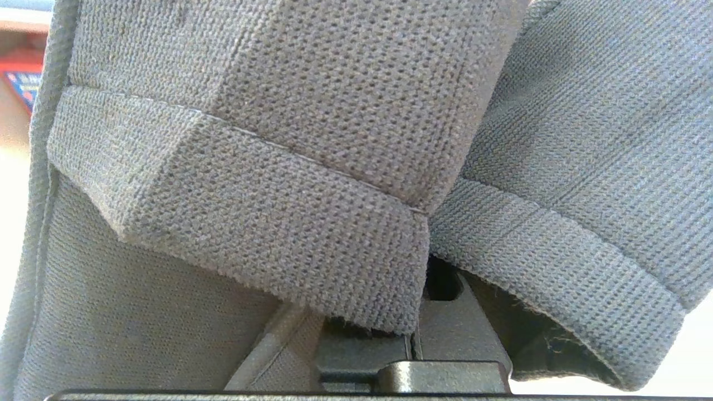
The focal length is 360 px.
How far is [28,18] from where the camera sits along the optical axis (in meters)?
0.541

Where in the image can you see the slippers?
(311, 184)
